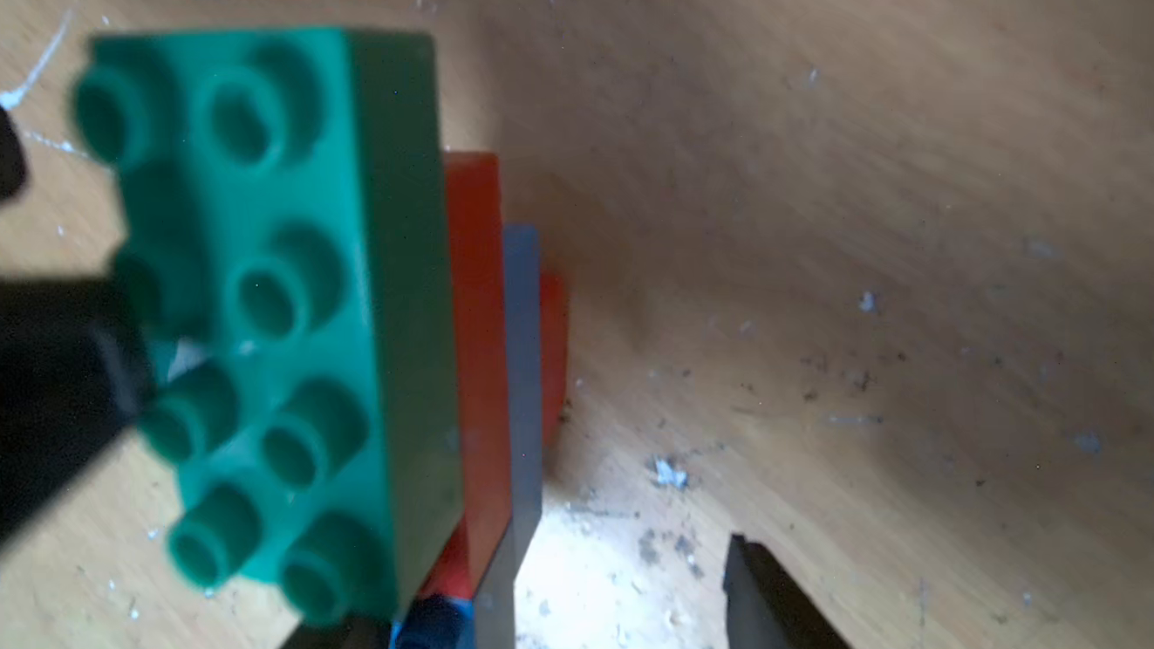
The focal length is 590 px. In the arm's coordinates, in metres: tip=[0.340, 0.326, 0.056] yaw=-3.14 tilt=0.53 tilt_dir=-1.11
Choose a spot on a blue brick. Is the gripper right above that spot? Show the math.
Blue brick: pixel (456, 637)
Going straight down, the gripper lands at: (592, 476)
Error right in the image ≈ -0.010 m
Error up in the image ≈ -0.003 m
Image right, in the arm's axes = (cos(yaw), sin(yaw)) = (cos(-3.14), sin(-3.14)) = (-1.000, -0.002)
Image up, in the arm's axes = (-sin(yaw), cos(yaw)) = (0.002, -1.000)
Move = error right × image right + error up × image up = -0.010 × (-1.000, -0.002) + (-0.003) × (0.002, -1.000) = (0.010, 0.003) m
New position = tip + move = (0.340, 0.326) + (0.010, 0.003) = (0.350, 0.329) m
Distance to move = √(0.010² + 0.003²) = 0.010 m
Lined up (within 0.02 m)? 0.010 < 0.02, so yes
